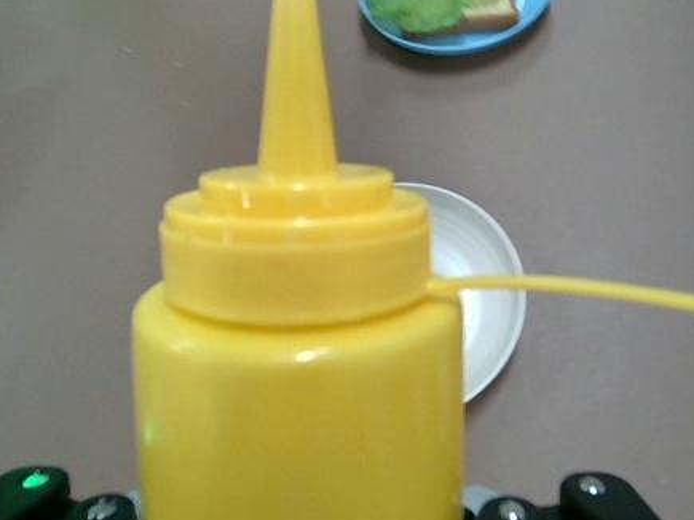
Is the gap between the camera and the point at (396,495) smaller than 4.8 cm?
No.
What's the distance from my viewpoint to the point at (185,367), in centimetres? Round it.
9 cm.
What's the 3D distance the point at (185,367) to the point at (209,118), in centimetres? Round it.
56 cm.
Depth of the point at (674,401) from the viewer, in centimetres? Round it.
42 cm.
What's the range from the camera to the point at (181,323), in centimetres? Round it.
9 cm.
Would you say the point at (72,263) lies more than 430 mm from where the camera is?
Yes.
